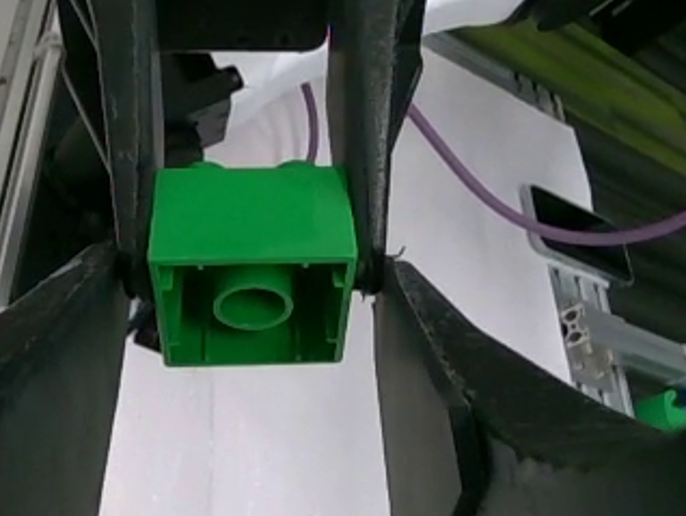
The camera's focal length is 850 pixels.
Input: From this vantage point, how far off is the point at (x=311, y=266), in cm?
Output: Looks like 14 centimetres.
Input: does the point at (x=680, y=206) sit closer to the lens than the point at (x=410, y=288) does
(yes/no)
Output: no
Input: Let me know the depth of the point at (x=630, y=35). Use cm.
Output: Around 351 centimetres.
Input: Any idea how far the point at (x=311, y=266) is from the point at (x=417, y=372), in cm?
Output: Approximately 5 centimetres.
